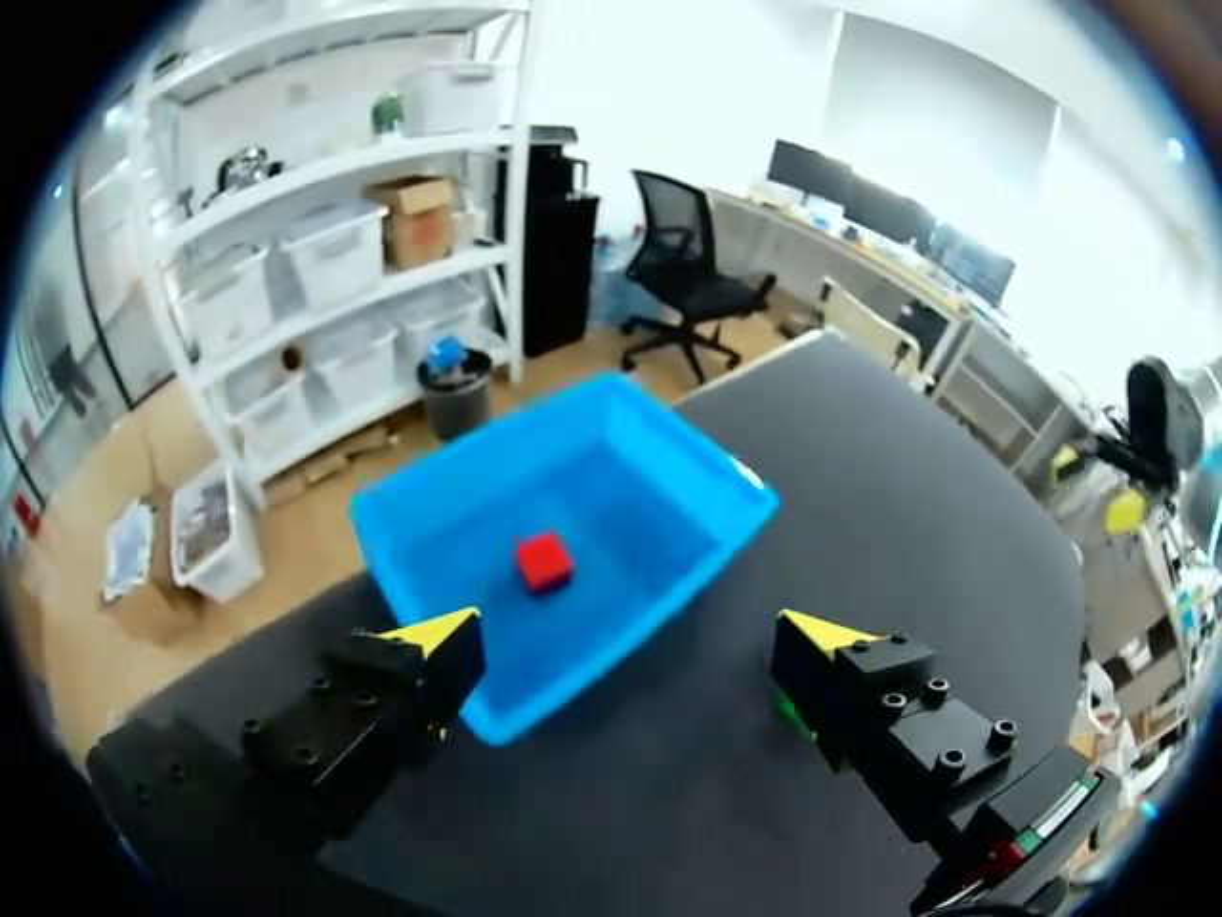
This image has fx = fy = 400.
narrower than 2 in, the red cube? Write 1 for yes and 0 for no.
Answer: 1
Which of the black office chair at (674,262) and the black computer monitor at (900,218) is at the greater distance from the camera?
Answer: The black computer monitor.
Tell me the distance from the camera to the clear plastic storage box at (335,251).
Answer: That's 27.8 in.
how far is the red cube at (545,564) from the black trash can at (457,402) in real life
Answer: Straight line: 40.8 in.
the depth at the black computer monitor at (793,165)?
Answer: That's 82.7 in.
